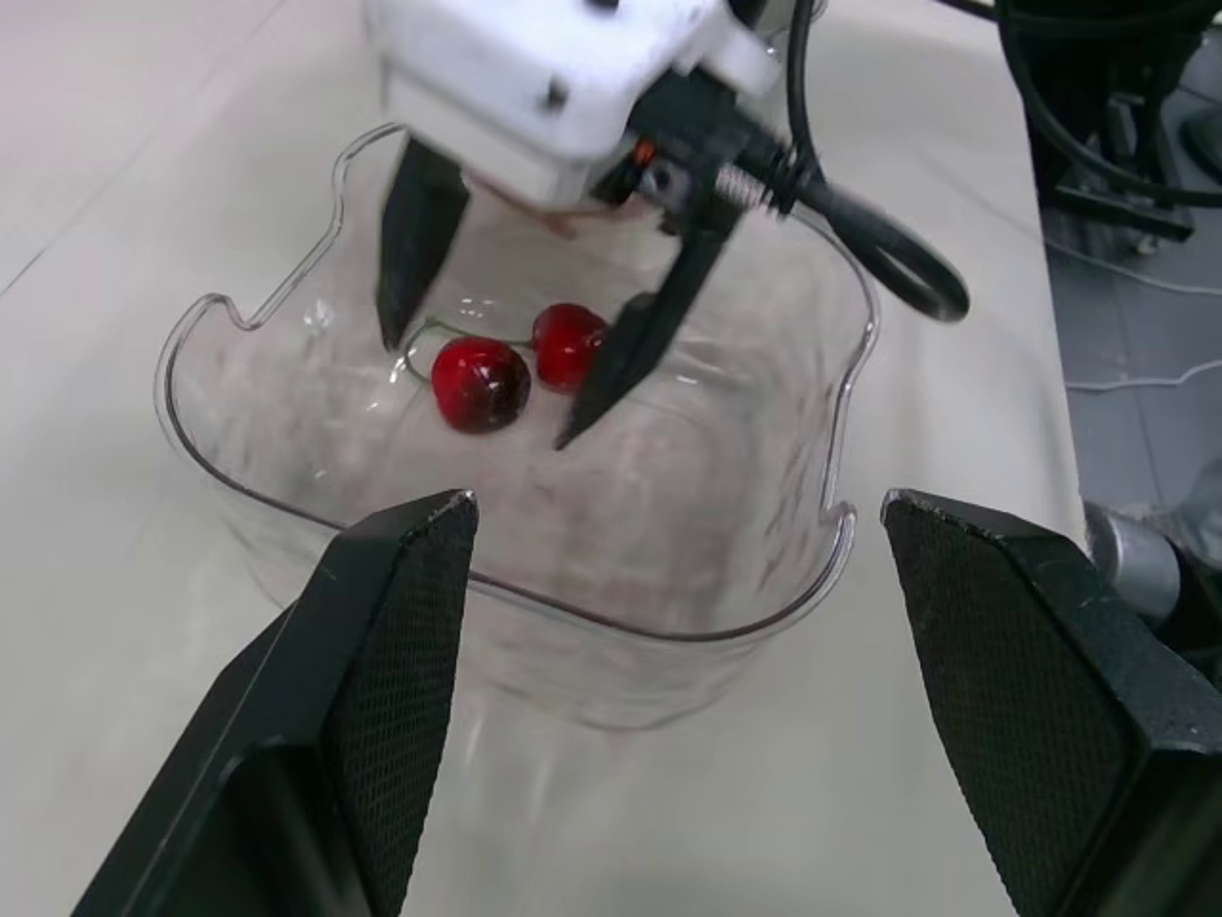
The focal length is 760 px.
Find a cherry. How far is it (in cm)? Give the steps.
Position in the image: (566, 335)
Opposite edges: (545, 383), (579, 306)
Size in pixels = √((579 - 545)² + (383 - 306)²) = 84 px
True size ≈ 2.9 cm
Distance = focal length · true size / size in pixels = 760 · 2.9 / 84 = 26.2 cm
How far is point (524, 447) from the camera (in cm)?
25.4
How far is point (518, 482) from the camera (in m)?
0.25
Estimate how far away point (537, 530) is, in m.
0.24
